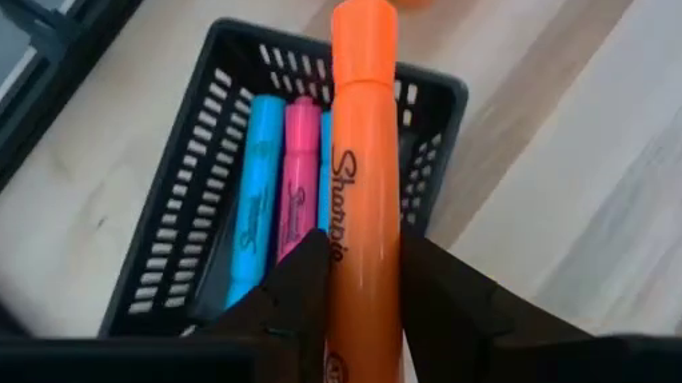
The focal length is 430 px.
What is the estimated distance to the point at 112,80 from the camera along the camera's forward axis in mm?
248

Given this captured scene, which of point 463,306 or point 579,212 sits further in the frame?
point 579,212

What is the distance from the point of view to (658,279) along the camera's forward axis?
0.201m

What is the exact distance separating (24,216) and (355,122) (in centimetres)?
24.4

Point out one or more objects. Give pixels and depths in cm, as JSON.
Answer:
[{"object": "orange marker", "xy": [362, 174], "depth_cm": 9.5}]

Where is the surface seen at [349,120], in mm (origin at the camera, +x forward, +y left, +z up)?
(99, -2, 16)

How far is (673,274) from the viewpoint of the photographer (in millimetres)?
201

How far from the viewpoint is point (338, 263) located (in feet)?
0.304

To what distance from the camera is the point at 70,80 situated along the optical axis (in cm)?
24.6

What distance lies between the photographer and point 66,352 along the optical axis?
0.035 m

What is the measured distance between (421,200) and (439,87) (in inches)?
1.76

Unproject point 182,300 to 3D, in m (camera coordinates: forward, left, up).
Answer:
(0.216, 0.080, -0.055)

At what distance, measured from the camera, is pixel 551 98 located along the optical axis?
0.215 m

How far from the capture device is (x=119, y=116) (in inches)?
9.67

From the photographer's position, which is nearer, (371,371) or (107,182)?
(371,371)

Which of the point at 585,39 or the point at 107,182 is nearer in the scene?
the point at 585,39

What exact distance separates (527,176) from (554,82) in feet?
0.162

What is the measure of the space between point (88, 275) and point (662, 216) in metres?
0.295
